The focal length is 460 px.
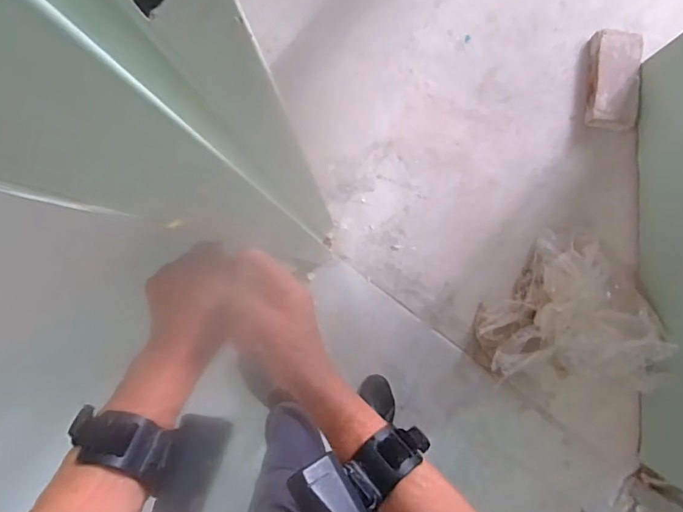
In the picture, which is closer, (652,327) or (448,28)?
(652,327)

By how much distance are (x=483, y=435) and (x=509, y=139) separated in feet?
2.417

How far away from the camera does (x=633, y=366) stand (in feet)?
3.178

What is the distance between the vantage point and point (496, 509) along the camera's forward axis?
1.058m

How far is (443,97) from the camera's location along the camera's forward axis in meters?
1.154

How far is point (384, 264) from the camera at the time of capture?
3.634ft

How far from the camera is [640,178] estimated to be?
42.32 inches

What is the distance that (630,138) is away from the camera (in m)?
1.112

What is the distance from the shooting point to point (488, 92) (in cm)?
112.8

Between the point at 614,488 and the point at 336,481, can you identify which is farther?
the point at 614,488

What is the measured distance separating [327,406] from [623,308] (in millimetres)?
950

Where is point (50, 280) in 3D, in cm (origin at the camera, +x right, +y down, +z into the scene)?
(-26.5, 2.3, 45.2)

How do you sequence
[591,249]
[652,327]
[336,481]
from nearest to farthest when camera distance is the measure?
[336,481]
[652,327]
[591,249]

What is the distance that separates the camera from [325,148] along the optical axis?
3.579ft

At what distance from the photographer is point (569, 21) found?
3.731 feet

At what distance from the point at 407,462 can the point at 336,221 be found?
2.718 feet

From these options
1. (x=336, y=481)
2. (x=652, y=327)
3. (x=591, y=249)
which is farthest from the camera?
(x=591, y=249)

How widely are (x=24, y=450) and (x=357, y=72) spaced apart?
923 mm

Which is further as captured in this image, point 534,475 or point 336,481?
point 534,475

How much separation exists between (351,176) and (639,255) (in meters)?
0.758

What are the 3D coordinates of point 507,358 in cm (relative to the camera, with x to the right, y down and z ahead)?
(36.4, 22.3, 96.8)

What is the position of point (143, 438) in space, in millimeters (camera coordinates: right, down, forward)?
(-135, 126, 332)

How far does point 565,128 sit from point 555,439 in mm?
789
